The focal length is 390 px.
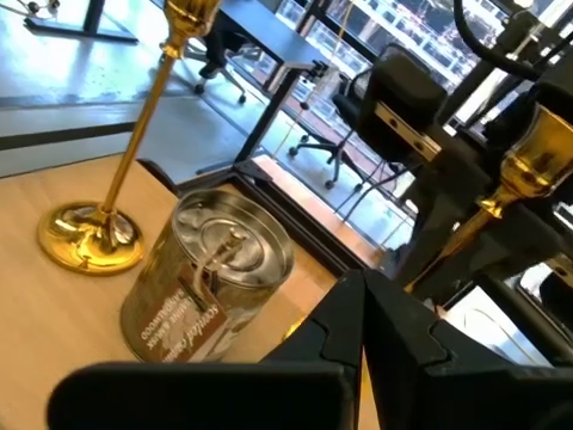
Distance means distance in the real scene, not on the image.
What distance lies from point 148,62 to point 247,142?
1.140 m

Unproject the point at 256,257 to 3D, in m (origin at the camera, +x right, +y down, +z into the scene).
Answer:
(-0.017, 0.024, 0.224)

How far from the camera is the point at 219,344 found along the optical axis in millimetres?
241

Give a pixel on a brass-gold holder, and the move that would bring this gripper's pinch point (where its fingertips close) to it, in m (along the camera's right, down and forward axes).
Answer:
(549,153), offset (0.096, -0.048, 0.052)

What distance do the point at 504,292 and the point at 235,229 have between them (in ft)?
2.918

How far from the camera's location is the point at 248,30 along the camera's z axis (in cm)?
184.1

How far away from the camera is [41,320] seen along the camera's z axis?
0.226 m

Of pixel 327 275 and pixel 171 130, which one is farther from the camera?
pixel 171 130

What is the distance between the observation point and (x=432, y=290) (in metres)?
0.192

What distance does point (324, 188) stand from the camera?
9.676ft

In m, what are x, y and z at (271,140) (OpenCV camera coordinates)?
(-0.105, -0.564, 2.960)

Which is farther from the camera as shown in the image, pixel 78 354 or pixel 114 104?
pixel 114 104

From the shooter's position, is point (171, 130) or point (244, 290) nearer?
point (244, 290)

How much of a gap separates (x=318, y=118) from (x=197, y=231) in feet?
10.456

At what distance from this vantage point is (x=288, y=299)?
0.345 metres

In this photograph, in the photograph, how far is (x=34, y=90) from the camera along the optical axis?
2.040m

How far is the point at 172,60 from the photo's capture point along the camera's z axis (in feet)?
0.687

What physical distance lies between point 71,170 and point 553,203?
0.336 meters
